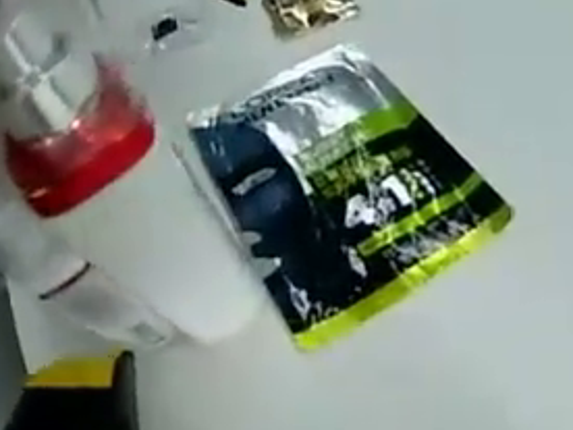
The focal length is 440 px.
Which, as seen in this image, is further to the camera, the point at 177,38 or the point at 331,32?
the point at 177,38

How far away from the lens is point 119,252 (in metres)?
0.11

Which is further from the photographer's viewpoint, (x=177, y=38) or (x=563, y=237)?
(x=177, y=38)

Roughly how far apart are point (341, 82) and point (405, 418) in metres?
0.19

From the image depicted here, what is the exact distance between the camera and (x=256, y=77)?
0.27 meters

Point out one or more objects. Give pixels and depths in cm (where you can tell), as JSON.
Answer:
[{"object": "gold packet", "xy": [306, 3], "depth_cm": 30.4}, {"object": "red band", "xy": [71, 148]}, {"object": "sachet", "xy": [337, 190], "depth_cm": 21.4}, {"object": "white tube", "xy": [181, 273], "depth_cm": 13.3}]

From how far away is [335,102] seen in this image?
0.24 m

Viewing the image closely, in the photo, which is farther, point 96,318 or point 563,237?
point 563,237

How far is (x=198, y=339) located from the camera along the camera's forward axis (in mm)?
188

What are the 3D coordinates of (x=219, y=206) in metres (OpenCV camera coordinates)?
(-0.035, -0.004, 0.226)

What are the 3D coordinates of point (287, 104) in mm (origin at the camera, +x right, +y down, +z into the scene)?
(0, -64, 250)

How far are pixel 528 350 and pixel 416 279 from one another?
5.9 cm

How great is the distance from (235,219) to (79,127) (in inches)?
5.44

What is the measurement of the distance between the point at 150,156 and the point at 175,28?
0.881 ft

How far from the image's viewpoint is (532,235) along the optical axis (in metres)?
0.18

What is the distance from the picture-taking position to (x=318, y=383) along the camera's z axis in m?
0.17

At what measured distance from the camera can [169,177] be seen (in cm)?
10.6

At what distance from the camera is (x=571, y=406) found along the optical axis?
0.14 metres
